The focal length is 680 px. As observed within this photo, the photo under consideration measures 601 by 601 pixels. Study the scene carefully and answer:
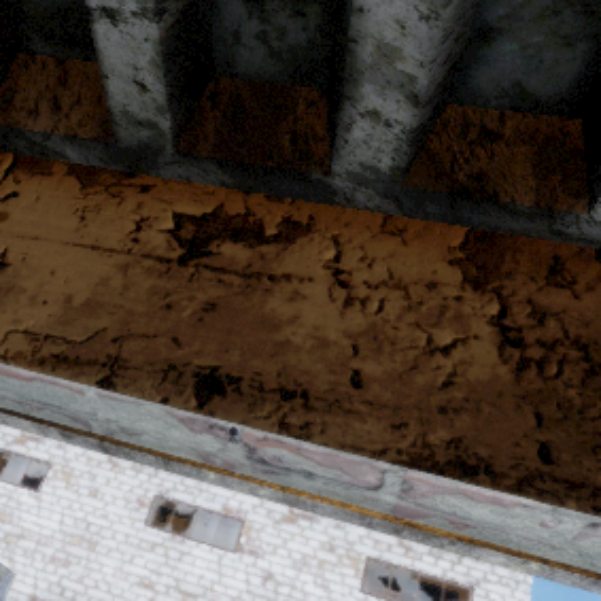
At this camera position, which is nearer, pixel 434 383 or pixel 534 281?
pixel 434 383

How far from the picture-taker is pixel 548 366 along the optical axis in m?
1.45

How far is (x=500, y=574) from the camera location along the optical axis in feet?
64.4

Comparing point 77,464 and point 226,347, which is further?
point 77,464

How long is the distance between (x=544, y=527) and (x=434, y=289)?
512mm

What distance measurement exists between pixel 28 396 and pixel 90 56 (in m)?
0.85

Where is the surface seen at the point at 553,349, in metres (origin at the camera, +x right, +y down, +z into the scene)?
(0.48, 0.11, 1.47)

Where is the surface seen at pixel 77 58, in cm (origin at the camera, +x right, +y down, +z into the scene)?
(-56, -60, 167)

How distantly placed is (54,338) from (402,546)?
20.0 meters

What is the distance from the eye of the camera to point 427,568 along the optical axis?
770 inches

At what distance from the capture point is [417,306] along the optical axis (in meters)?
1.52

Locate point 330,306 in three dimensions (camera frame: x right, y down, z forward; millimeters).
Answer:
(52, 19, 1504)

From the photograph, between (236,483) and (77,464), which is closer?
(236,483)

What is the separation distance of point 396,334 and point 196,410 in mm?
443

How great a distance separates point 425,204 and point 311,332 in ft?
1.32

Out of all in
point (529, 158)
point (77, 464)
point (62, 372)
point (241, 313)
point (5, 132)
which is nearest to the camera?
point (62, 372)

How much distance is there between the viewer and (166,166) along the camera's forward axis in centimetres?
167

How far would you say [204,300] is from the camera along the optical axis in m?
1.50

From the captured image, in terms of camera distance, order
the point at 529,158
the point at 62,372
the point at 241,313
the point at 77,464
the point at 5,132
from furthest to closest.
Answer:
the point at 77,464
the point at 5,132
the point at 529,158
the point at 241,313
the point at 62,372

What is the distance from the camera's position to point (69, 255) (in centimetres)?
155

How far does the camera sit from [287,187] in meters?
1.65

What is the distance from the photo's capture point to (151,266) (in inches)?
60.7

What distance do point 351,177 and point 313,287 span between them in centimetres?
26
